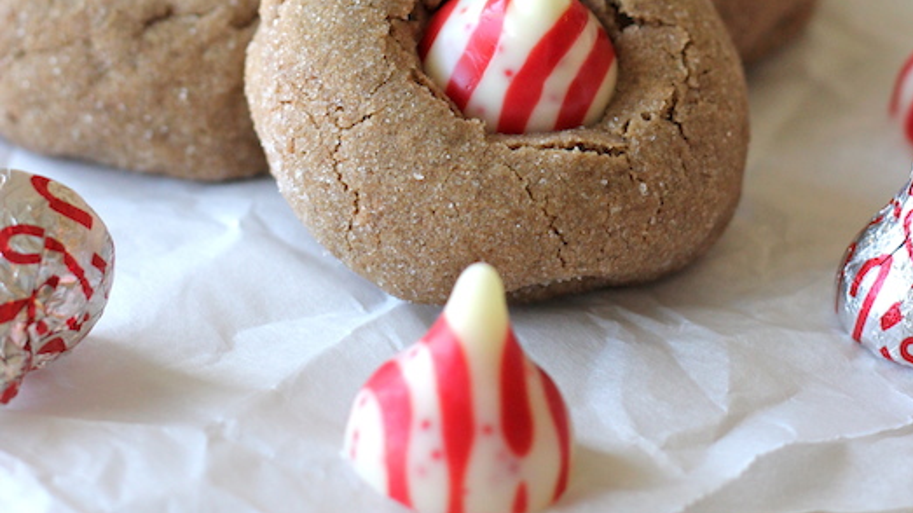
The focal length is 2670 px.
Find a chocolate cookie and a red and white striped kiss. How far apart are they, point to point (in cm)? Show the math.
Chocolate cookie: at (449, 159), depth ~ 27.9 cm
Red and white striped kiss: at (463, 417), depth ~ 25.9 cm
Difference in the image plane ~ 2.3 cm
Depth difference = 27.9 - 25.9 = 2.0 cm
Total distance = sqrt(difference in the image plane**2 + depth difference**2) = sqrt(2.3**2 + 2.0**2) = 3.0 cm
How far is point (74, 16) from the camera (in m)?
0.306
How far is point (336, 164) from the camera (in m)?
0.281
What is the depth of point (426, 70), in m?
0.290
